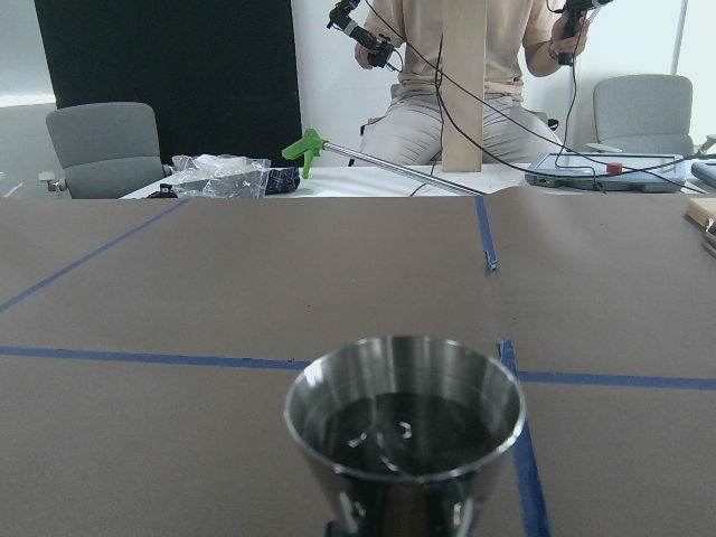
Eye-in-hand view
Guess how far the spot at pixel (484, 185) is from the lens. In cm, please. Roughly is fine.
Around 113 centimeters
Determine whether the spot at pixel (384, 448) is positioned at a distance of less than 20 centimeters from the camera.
Yes
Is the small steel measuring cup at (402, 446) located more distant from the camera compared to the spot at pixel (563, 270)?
No
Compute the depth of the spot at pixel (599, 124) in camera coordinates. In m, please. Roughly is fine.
Around 2.20 meters
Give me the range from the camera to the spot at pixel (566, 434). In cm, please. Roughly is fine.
Around 26 centimeters
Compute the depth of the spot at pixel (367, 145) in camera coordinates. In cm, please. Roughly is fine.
Around 150 centimeters
